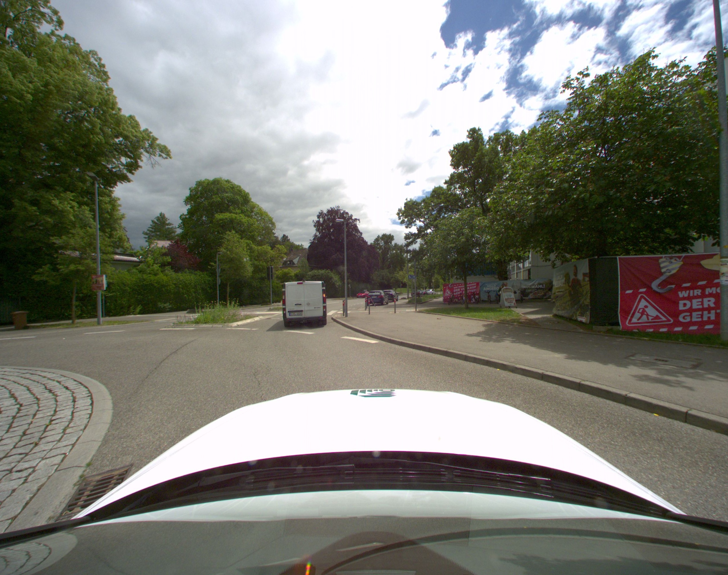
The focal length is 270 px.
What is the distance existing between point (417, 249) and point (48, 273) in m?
28.0

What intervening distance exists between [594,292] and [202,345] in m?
11.5

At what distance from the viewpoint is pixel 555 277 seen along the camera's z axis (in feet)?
36.5

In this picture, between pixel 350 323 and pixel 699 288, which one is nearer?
pixel 699 288

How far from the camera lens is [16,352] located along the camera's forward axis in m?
8.00

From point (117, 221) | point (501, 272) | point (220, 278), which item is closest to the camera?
point (117, 221)

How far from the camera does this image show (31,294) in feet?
55.3

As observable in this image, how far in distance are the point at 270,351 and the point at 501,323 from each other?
7545mm

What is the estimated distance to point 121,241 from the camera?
21.8 metres

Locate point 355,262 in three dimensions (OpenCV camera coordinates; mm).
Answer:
(-3444, -5950, 69905)

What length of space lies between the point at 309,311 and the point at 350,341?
3.64 m

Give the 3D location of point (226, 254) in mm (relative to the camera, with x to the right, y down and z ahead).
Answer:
(-13254, -2853, 25337)

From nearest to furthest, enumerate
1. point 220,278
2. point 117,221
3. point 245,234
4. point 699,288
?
1. point 699,288
2. point 117,221
3. point 220,278
4. point 245,234

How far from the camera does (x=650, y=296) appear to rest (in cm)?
702

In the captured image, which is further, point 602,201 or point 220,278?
point 220,278

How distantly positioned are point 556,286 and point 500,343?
20.9 feet

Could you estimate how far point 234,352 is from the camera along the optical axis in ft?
23.0

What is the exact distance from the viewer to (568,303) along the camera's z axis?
9654 mm

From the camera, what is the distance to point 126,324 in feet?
51.1

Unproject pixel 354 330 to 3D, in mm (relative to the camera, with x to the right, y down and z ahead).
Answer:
(-516, 1616, 9951)

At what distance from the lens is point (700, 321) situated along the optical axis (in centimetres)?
657

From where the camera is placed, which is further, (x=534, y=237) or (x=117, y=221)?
(x=117, y=221)

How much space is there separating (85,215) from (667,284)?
1128 inches
